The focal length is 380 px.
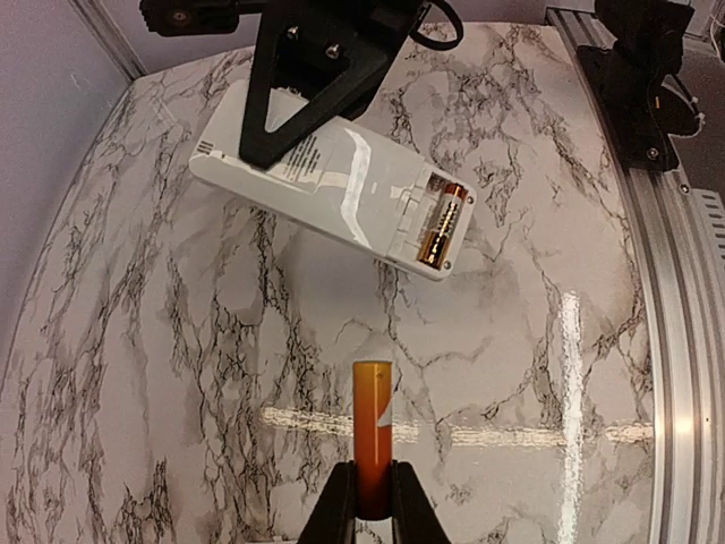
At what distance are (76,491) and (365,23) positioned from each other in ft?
1.487

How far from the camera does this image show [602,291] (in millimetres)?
259

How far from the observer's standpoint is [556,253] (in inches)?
10.97

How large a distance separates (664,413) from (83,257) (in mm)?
606

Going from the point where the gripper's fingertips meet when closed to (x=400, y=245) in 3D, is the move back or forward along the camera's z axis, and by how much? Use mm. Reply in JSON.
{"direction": "forward", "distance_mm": 86}

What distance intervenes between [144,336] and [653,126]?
0.538 metres

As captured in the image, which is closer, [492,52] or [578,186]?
[578,186]

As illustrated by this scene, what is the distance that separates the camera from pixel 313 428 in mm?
260

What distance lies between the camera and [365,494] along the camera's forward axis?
0.289ft

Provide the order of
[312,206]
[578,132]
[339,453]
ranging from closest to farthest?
1. [312,206]
2. [339,453]
3. [578,132]

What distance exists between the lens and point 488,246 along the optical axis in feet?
0.958

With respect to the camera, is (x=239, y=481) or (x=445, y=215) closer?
(x=445, y=215)

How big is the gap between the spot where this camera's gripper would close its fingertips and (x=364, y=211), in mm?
117

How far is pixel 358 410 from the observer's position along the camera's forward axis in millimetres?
91

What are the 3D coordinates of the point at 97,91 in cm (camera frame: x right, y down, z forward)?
(-47.7, -33.2, 49.9)

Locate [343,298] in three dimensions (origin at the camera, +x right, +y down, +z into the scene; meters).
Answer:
(-0.020, 0.014, 0.296)

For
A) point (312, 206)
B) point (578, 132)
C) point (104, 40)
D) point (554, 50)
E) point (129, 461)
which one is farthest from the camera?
point (104, 40)

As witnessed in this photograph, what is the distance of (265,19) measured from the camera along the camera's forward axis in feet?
0.474

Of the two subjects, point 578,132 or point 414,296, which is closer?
point 414,296

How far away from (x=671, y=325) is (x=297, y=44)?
0.320 metres

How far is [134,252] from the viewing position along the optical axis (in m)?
0.362

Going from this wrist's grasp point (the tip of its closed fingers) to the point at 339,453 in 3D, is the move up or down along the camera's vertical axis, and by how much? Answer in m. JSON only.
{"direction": "down", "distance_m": 0.069}

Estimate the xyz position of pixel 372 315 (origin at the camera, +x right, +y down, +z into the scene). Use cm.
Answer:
(0.2, 2.7, 28.7)

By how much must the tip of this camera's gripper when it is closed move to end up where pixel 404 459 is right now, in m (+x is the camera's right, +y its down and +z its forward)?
(0.023, 0.069, 0.147)

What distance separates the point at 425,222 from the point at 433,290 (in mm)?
113

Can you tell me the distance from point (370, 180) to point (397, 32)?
0.234 ft

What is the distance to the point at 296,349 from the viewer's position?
286mm
